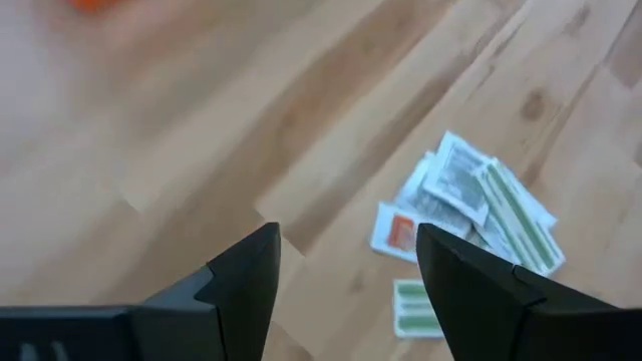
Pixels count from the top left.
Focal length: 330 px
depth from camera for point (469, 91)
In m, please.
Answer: 0.261 metres
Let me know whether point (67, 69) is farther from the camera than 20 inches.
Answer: no
